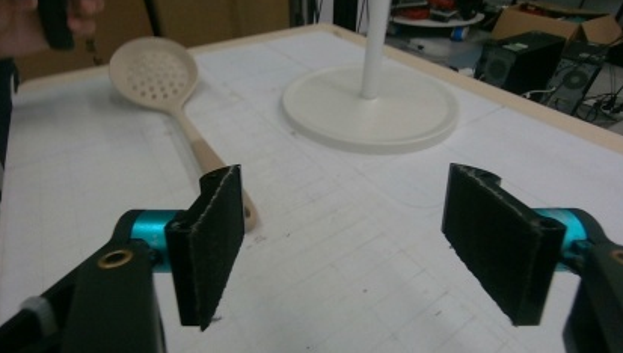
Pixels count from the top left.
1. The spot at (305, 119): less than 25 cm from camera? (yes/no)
no
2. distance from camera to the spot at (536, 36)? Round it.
It's 1.53 m away.
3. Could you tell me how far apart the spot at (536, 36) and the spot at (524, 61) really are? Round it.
It comes to 0.24 m.
